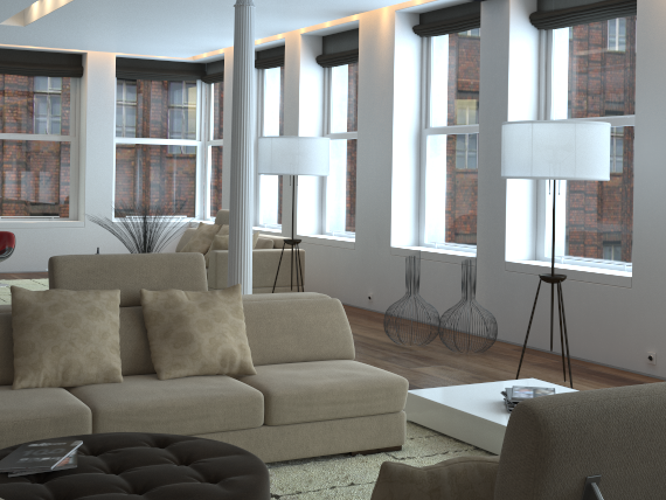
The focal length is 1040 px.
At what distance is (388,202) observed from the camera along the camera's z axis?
10.2m

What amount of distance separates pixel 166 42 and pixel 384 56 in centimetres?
373

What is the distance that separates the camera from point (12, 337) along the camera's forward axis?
4.75m

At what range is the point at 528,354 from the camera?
8.12 metres

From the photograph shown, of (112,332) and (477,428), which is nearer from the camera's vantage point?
(112,332)

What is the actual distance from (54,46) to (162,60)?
1.86m

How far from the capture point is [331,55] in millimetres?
11683

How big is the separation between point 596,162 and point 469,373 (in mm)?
1766

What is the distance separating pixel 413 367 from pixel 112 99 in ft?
27.0

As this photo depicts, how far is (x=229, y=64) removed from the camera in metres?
13.7

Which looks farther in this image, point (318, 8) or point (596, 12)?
point (318, 8)

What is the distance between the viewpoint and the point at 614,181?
8.00m

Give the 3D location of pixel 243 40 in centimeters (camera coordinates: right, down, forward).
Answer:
(-66, -154, 753)

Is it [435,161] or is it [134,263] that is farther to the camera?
[435,161]

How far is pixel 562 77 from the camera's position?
8.53 metres

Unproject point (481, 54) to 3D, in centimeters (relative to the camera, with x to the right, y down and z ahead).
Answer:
(129, -169, 887)

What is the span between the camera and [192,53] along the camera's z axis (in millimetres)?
13891

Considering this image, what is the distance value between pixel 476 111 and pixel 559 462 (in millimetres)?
7896

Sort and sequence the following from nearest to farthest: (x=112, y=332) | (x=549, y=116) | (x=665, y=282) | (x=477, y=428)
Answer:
(x=112, y=332) < (x=477, y=428) < (x=665, y=282) < (x=549, y=116)

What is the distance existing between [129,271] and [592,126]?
307 centimetres

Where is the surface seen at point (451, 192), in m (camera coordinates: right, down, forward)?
(1.13, -0.55, 9.88)

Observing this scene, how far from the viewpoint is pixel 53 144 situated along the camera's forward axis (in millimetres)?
14248

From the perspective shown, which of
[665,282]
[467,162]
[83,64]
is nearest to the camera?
[665,282]
